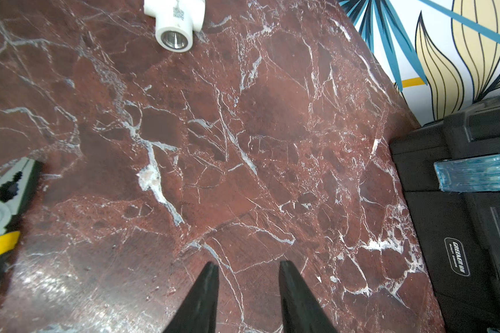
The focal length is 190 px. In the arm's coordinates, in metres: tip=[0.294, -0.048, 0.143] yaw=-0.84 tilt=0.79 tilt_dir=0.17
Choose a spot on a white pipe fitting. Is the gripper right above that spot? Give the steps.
White pipe fitting: at (176, 16)
Going straight down, the gripper lands at: (191, 229)
Error right in the picture ≈ -0.032 m
Error up in the picture ≈ 0.203 m
Picture right, in the arm's axes = (cos(yaw), sin(yaw)) = (cos(-0.84), sin(-0.84)) = (0.667, -0.745)
Picture up, in the arm's axes = (-sin(yaw), cos(yaw)) = (0.745, 0.667)
Move = error right · picture right + error up · picture up = -0.032 · (0.667, -0.745) + 0.203 · (0.745, 0.667) = (0.130, 0.159) m
Target = tip + move = (0.294, -0.048) + (0.130, 0.159) = (0.424, 0.111) m
Length of the move = √(0.130² + 0.159²) = 0.205 m
Lined up (within 0.02 m)? 0.205 ≥ 0.02, so no
